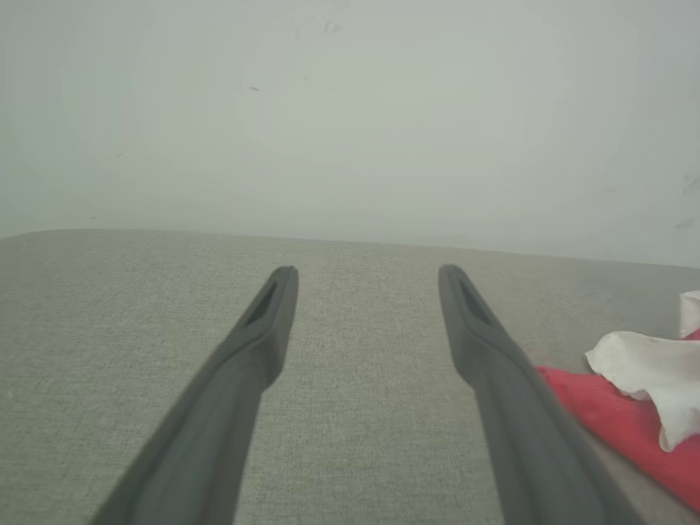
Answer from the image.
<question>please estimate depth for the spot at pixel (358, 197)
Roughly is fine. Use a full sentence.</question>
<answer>In camera coordinates, the spot at pixel (358, 197) has a depth of 24 inches.</answer>
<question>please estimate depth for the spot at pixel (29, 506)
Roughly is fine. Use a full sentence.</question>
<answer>In camera coordinates, the spot at pixel (29, 506) has a depth of 7 inches.</answer>
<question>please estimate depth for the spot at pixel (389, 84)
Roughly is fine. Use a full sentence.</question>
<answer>In camera coordinates, the spot at pixel (389, 84) has a depth of 21 inches.</answer>
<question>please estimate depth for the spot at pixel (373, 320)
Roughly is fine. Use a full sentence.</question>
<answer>In camera coordinates, the spot at pixel (373, 320) has a depth of 13 inches.</answer>
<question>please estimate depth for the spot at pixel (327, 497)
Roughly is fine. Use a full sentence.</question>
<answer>In camera coordinates, the spot at pixel (327, 497) has a depth of 8 inches.</answer>
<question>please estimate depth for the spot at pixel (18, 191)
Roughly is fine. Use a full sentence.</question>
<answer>In camera coordinates, the spot at pixel (18, 191) has a depth of 24 inches.</answer>
